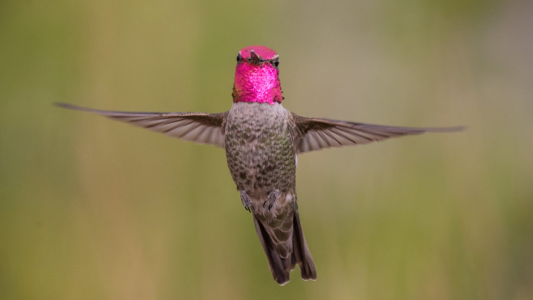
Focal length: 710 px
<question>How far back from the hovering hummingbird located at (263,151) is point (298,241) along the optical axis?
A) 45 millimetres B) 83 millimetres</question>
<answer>A</answer>
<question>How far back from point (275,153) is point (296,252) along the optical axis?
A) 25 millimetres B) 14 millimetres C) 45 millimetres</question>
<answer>C</answer>
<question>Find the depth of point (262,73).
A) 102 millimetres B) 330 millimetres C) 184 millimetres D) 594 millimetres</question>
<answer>C</answer>
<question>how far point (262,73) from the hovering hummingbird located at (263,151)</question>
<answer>27 millimetres.</answer>
